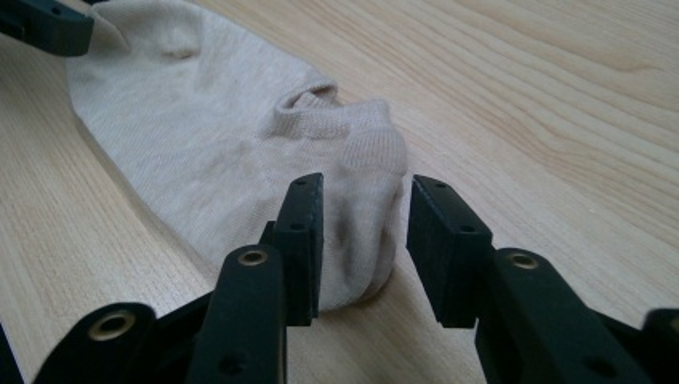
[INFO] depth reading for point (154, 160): 0.140 m
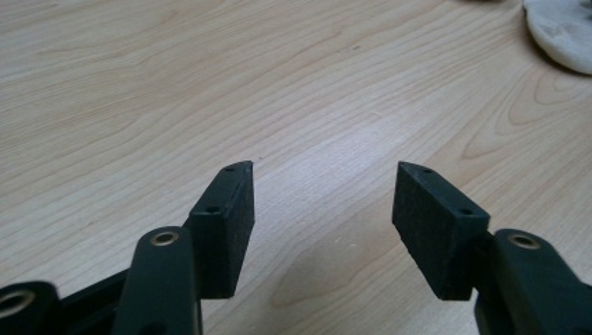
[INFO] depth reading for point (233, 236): 0.079 m
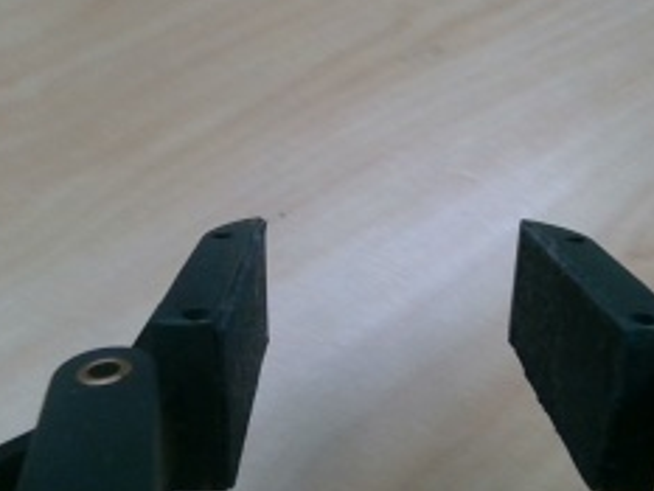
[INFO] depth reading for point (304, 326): 0.176 m
